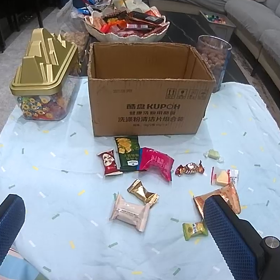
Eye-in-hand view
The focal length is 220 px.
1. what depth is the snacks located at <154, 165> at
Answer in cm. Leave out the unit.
40.7
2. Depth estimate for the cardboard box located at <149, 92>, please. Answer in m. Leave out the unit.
0.382
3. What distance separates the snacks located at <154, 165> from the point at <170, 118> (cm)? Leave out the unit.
10.3
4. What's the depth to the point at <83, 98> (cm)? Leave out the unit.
54.3
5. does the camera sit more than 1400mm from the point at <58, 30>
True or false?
False.
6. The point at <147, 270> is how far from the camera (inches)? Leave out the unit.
12.0
